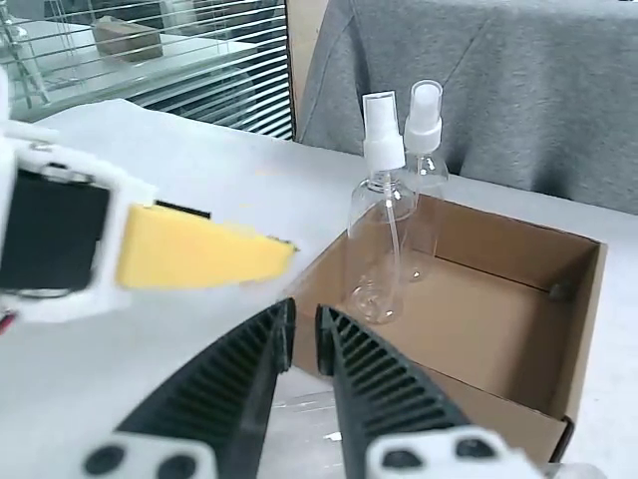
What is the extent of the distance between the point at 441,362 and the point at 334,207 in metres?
0.19

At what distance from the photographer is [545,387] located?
26.0cm

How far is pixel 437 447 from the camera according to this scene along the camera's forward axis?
0.08 meters

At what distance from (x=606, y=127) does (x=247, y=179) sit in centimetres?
33.7

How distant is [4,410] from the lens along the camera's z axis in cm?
24.9

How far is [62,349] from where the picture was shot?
28.5cm

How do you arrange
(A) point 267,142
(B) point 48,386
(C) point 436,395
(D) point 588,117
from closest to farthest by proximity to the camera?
(C) point 436,395
(B) point 48,386
(D) point 588,117
(A) point 267,142

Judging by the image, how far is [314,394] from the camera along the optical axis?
258 mm

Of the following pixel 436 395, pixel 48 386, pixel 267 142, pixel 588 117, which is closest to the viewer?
pixel 436 395

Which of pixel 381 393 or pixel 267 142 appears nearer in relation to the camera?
pixel 381 393

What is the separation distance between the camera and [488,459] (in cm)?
7.3

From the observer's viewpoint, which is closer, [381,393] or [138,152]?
[381,393]

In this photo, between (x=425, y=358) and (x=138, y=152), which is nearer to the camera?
(x=425, y=358)

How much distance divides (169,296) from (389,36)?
33.8 cm

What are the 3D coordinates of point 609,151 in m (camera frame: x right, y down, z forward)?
(0.250, -0.079, 0.401)

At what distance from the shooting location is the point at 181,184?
0.46 m

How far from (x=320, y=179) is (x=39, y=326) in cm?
28.0

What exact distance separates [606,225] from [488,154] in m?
0.12

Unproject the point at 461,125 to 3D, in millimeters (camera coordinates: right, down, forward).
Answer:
(135, -116, 457)

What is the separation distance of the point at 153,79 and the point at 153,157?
540 mm

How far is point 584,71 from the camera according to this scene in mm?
376

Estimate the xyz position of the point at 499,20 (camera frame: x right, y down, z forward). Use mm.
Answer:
(149, -190, 392)

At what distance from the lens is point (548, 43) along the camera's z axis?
37.9 centimetres
